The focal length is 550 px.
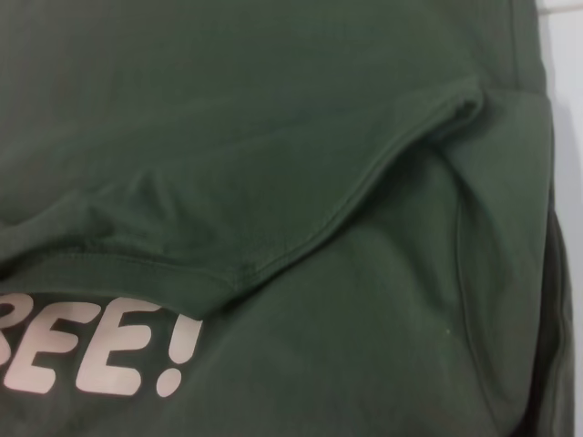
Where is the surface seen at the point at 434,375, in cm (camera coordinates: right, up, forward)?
(5.3, -6.0, 21.3)

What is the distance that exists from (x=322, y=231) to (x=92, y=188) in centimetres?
15.3

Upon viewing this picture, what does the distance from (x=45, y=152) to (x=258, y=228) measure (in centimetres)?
17.5

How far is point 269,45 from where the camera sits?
1.099 ft

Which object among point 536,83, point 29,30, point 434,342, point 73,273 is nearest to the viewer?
point 434,342

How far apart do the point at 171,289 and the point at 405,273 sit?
0.117 m

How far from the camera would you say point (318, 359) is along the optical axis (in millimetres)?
232

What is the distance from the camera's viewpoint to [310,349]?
0.236 m

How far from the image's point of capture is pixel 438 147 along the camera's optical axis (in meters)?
0.260

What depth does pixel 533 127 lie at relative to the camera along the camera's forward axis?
0.246 m

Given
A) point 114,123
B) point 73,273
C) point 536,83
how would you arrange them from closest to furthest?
point 536,83 → point 73,273 → point 114,123

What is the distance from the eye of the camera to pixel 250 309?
10.06 inches

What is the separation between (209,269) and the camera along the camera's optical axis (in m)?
0.274

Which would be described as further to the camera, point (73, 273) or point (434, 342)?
point (73, 273)

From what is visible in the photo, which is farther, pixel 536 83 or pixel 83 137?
pixel 83 137

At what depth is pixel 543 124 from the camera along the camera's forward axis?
24.5cm

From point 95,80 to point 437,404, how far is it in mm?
304

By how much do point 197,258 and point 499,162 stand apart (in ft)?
0.494

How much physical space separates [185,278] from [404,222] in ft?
0.365

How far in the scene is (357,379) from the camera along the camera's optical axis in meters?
0.223

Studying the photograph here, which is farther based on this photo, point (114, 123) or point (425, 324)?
point (114, 123)

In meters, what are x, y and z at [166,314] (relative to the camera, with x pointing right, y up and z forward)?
(-0.064, -0.046, 0.271)

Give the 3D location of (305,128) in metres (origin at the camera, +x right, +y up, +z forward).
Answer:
(0.005, 0.049, 0.293)
